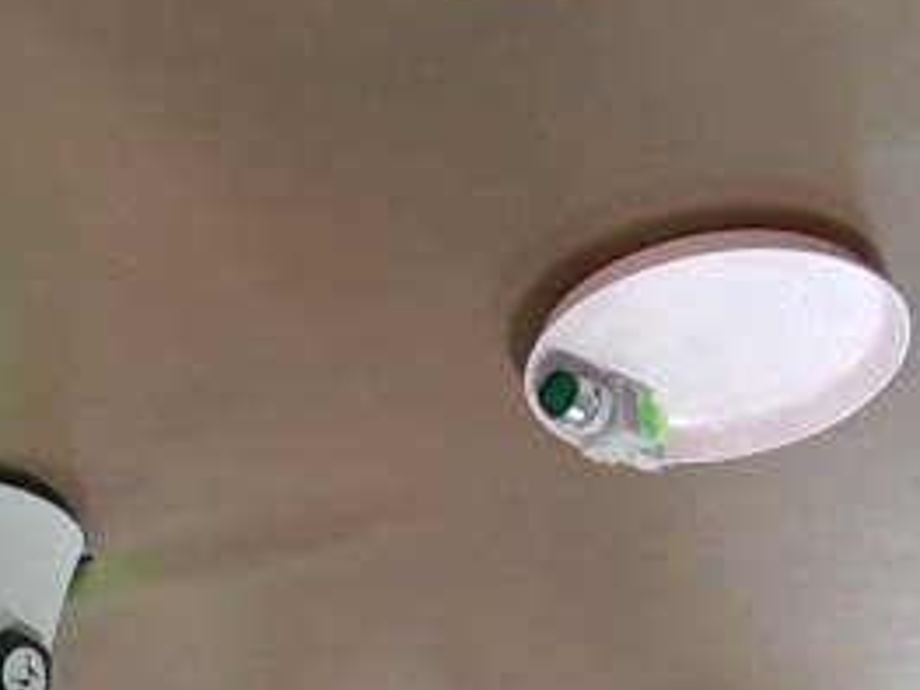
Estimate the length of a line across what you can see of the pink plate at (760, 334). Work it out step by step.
Physical size ≈ 17.8 cm
Edge pixels: (536, 346), (907, 346)
Size in the image = 907 - 536 = 371 px
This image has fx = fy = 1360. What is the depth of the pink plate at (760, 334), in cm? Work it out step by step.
Depth = focal length * physical size / size in the image = 1360 * 17.8 / 371 = 65.3 cm
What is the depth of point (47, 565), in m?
0.815
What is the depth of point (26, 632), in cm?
79.3
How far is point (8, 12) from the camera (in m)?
0.498
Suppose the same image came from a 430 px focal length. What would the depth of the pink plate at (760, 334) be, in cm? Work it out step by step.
Depth = focal length * physical size / size in the image = 430 * 17.8 / 371 = 20.6 cm
